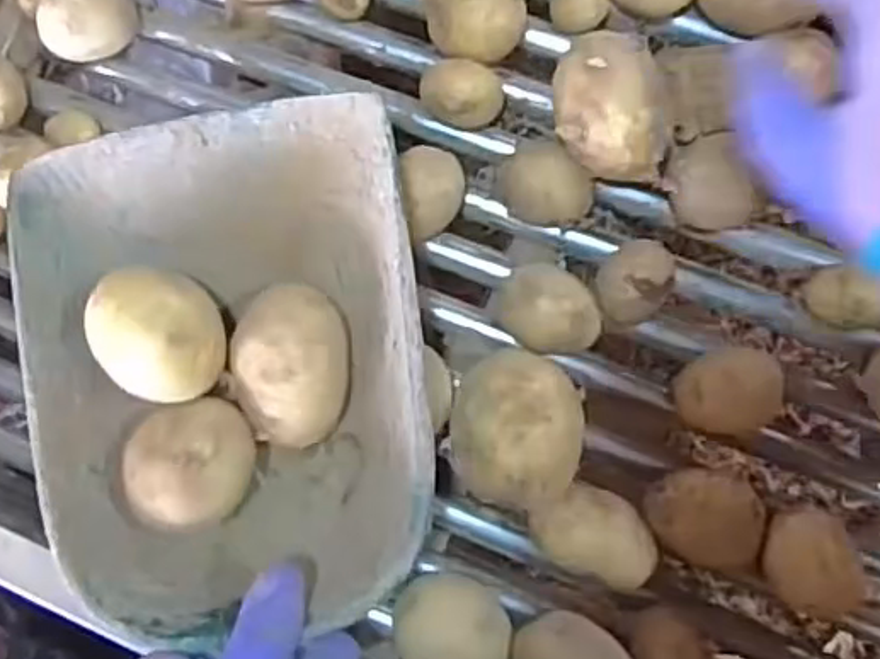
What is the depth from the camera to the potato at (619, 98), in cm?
44.8
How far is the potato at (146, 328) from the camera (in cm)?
42.6
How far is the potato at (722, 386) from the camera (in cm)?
45.1
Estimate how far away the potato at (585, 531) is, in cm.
44.9
